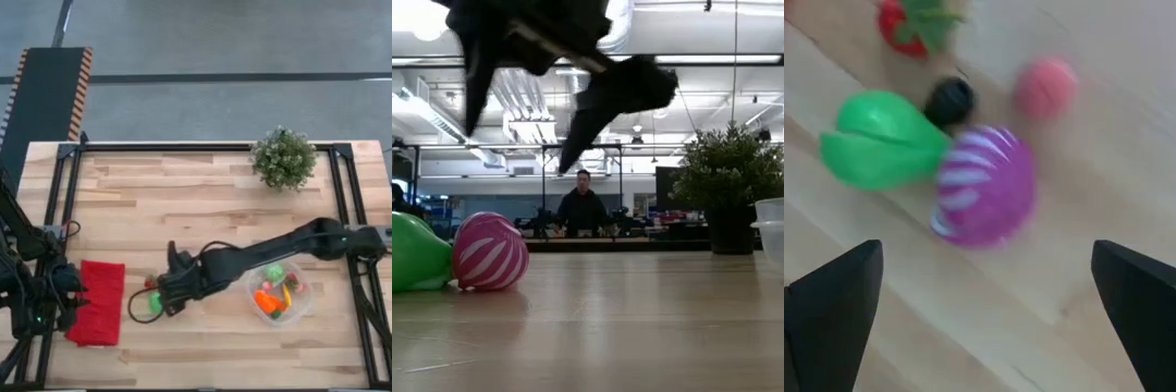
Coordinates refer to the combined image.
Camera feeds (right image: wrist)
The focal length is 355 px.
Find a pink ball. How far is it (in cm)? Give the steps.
Position in the image: (1044, 87)
Edges: (1029, 66), (1059, 113)
Apparent span = sqrt((1059 - 1029)**2 + (113 - 66)**2) = 56 px
Actual span ~ 2.6 cm
Distance = focal length * actual span / apparent span = 355 * 2.6 / 56 = 16.5 cm
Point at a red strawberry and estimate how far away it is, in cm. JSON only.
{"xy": [912, 22], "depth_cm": 16.5}
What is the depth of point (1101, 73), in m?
0.17
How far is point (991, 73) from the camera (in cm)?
18.5
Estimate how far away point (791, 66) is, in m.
0.21
